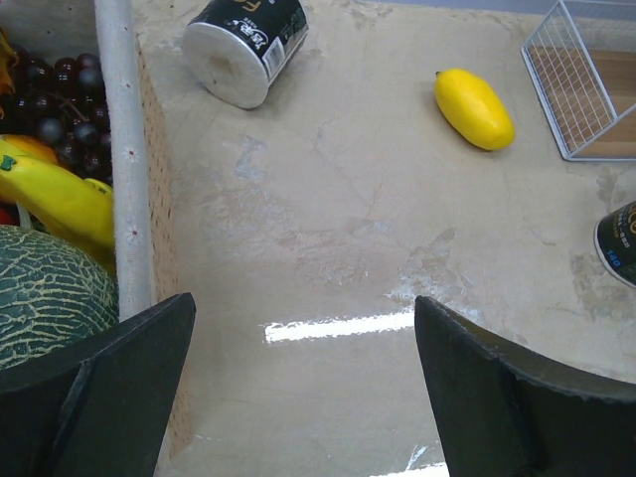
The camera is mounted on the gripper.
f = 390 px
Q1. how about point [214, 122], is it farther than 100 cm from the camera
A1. No

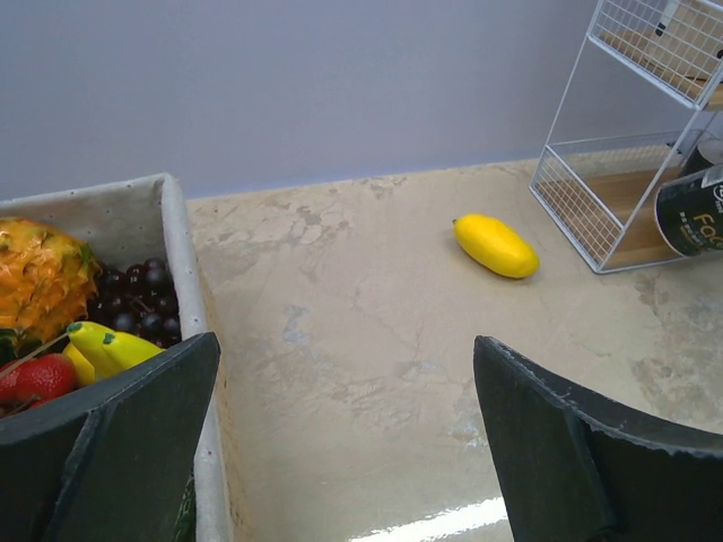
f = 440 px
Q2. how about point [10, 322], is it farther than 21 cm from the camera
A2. Yes

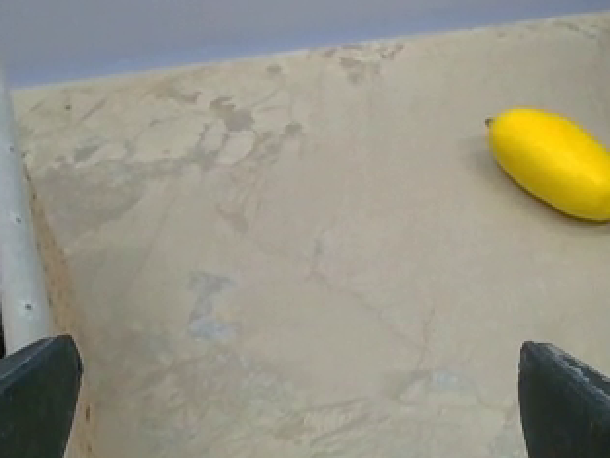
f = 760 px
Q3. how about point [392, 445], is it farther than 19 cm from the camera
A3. Yes

